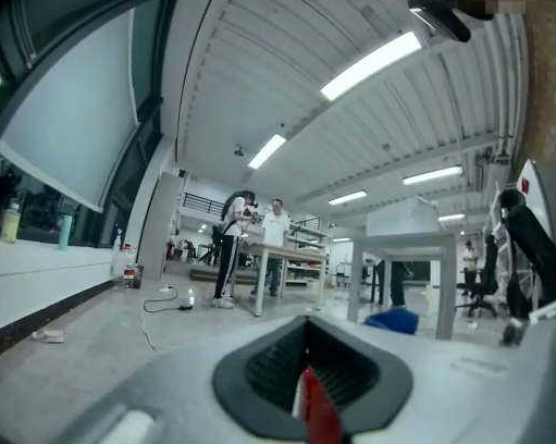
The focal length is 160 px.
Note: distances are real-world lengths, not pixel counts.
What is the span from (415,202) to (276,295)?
2.553 meters

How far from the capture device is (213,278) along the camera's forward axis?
3.355 m

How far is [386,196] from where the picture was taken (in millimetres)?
4068

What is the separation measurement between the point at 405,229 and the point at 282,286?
2360 mm

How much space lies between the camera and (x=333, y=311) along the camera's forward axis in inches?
73.52

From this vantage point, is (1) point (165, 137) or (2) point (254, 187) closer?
(1) point (165, 137)

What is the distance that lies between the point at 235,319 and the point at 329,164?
3359 mm

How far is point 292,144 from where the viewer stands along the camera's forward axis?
2816mm

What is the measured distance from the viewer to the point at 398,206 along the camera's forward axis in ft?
2.835

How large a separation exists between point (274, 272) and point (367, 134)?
9.407 feet

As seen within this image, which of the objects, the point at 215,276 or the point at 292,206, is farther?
the point at 292,206

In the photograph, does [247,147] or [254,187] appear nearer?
[247,147]

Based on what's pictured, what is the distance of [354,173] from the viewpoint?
3.511 m

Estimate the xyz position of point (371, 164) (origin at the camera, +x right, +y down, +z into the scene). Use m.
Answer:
(1.948, -1.255, 3.076)

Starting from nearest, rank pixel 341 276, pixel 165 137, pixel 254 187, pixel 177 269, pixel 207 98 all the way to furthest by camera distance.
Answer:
pixel 207 98 → pixel 165 137 → pixel 177 269 → pixel 341 276 → pixel 254 187

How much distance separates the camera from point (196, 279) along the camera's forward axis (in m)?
3.195

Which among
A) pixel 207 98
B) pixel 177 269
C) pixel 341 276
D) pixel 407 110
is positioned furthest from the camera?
pixel 341 276

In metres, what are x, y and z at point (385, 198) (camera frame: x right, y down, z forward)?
(3.129, -0.742, 4.202)

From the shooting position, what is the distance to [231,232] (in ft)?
6.245

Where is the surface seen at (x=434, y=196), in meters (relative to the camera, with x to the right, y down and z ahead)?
(4.125, -0.783, 3.233)

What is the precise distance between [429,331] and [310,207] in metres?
4.513

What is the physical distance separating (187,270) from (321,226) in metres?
3.930

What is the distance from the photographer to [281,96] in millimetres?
2091
